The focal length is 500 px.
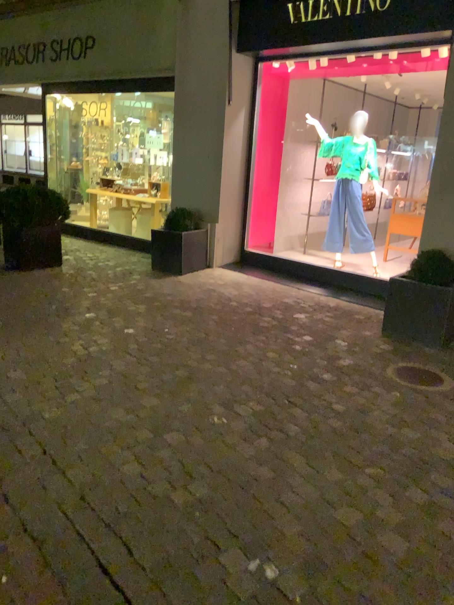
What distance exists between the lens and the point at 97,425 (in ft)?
8.65

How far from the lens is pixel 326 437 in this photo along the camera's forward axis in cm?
262

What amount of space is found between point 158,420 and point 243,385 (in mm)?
679

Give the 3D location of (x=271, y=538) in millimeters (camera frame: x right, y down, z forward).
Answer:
(175, 929, 1912)

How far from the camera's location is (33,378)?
313 centimetres

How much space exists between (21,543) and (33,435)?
762mm

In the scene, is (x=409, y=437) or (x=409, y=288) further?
(x=409, y=288)

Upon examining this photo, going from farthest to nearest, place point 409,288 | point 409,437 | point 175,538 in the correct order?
1. point 409,288
2. point 409,437
3. point 175,538

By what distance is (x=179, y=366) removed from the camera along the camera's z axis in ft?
11.2

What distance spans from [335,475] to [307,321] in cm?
221

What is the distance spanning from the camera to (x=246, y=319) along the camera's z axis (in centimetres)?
440

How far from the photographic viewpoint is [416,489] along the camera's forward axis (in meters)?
2.25

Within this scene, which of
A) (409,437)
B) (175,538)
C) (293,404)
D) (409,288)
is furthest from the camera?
(409,288)

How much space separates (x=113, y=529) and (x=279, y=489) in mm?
722

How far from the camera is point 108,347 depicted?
12.1 ft

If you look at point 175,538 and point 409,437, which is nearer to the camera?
point 175,538

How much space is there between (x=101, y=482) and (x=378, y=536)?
1.17 metres

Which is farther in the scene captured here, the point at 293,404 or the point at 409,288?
the point at 409,288

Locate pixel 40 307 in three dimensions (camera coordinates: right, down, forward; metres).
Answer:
(-1.65, 0.10, 4.43)

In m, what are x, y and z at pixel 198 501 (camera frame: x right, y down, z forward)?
(-0.12, 0.86, 2.11)

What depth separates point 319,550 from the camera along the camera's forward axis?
1862mm

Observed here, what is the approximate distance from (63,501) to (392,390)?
82.9 inches

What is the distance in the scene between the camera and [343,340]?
4020mm
